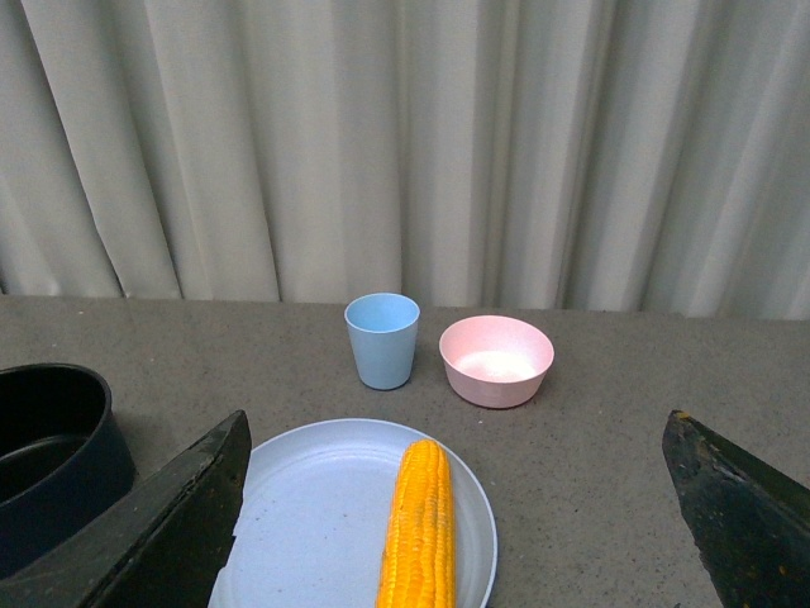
[request] Give the two-axis move, ignoring depth, that centers the gripper on the corn at x=418, y=576. [cm] Roughly is fine.
[reply] 0 left; 23 down
[request] Measured only along the gripper's pointing direction, how far away from the fingertips is the corn at x=418, y=576? [cm] Roughly is fine. Digits only.
[reply] 11
